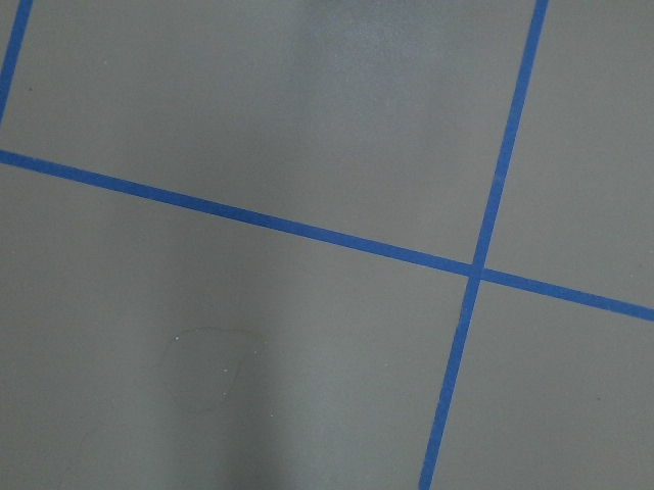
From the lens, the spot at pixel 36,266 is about 37 cm away.
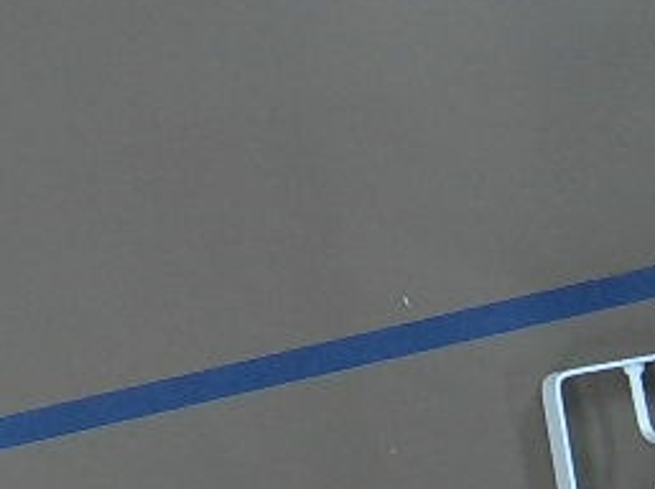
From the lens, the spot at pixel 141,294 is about 37 cm away.
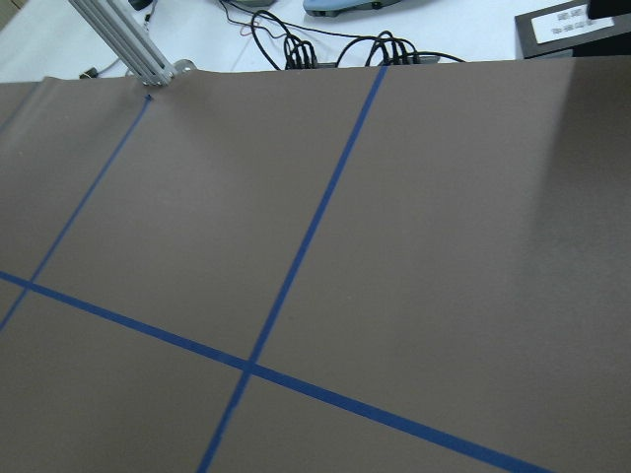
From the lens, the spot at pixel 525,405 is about 33 cm away.
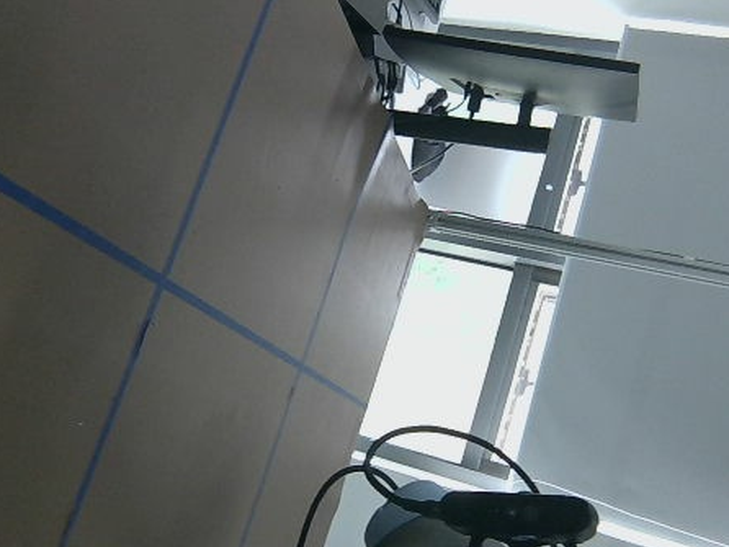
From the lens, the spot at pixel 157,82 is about 62 cm away.
